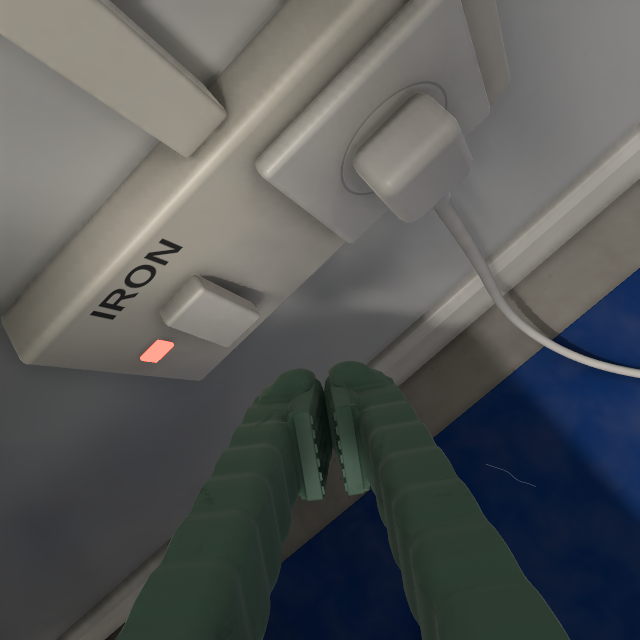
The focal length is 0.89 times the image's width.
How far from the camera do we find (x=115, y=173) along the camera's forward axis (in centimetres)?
19.6

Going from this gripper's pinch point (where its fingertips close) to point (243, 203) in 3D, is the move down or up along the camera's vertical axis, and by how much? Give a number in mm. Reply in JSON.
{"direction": "up", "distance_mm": 81}

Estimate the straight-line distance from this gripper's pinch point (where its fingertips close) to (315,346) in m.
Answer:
0.203

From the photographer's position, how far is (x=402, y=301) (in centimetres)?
47.2

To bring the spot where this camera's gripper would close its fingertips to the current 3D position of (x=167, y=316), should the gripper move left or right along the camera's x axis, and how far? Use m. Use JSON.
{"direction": "left", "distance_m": 0.063}

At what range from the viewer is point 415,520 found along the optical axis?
0.121 m

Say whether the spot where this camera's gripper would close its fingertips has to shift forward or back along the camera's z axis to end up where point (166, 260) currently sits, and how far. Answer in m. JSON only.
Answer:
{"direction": "back", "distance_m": 0.023}

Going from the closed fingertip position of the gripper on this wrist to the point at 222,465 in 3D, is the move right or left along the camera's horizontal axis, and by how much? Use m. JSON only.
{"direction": "left", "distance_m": 0.031}

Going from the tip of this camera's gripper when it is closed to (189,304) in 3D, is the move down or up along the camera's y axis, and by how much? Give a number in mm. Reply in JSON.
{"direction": "up", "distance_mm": 45}

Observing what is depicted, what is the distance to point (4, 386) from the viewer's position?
24.8 centimetres

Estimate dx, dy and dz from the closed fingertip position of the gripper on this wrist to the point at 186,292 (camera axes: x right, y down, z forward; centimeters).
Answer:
(-5.5, -5.0, -0.8)

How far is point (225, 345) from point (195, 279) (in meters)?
0.041

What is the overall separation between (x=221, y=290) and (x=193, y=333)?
2.1 cm

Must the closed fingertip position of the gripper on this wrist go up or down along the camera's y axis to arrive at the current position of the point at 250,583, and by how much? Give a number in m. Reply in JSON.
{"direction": "down", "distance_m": 0.018}

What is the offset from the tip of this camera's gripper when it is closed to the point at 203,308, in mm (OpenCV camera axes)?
(-49, -44, -3)

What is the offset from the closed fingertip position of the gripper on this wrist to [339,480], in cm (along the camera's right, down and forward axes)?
(1.8, 14.0, 41.5)

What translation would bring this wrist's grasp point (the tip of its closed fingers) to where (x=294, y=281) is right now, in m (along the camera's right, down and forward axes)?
(-0.016, -0.058, 0.047)

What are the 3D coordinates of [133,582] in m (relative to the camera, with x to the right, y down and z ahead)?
(-0.200, 0.281, 0.618)

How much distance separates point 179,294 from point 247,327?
0.038 metres

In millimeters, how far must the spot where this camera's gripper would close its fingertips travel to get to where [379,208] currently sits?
94
